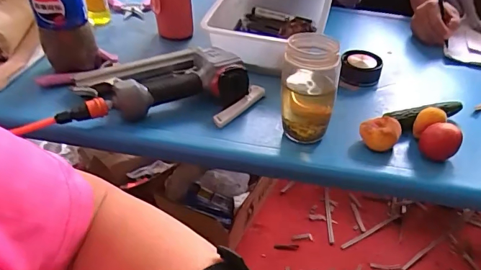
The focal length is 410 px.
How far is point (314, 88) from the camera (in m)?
0.551
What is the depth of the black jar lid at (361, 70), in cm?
73.9
